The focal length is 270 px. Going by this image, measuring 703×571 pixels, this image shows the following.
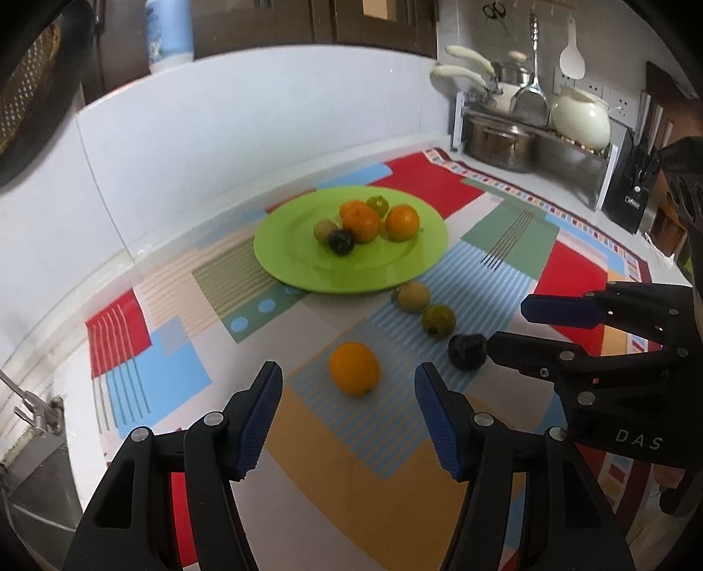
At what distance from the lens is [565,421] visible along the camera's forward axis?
141 mm

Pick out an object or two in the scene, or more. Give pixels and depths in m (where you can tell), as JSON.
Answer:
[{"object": "dark plum", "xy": [467, 352], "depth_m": 0.173}, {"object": "tan fruit", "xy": [413, 297], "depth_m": 0.217}, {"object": "white kettle", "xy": [580, 117]}, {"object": "green plate", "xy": [303, 272], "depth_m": 0.253}, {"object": "green fruit", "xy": [438, 319], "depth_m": 0.196}]

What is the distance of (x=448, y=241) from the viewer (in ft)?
0.990

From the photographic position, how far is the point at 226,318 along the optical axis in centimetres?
23.7

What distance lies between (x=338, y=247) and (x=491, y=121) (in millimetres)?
514

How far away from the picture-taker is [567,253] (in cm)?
28.2

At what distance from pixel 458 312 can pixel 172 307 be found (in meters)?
0.292

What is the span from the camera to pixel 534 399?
160mm

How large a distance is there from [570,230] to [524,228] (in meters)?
0.114

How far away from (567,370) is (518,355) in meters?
0.031

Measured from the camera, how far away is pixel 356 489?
0.134 meters

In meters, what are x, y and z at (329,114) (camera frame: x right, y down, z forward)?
(-0.028, -0.282, 0.346)

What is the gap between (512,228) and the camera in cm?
32.5

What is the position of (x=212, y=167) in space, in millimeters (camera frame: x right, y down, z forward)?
(-170, -163, 278)

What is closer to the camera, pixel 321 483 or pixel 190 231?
pixel 321 483

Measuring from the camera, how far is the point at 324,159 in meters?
0.387

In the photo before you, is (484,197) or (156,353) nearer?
(156,353)

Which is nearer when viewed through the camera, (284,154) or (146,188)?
(146,188)
